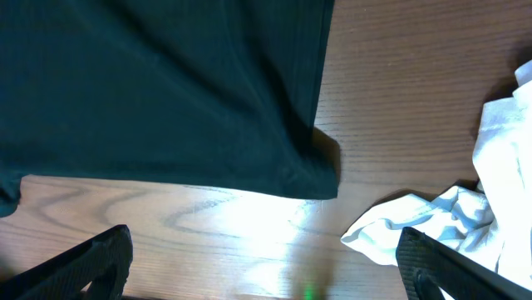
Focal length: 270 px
the dark fabric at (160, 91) L/R of the fingertips = Left
the cloth at (477, 221) L/R of the fingertips = Right
forward gripper travel left to the dark fabric = 7 inches
the cloth at (477, 221) distance from lens = 9 inches
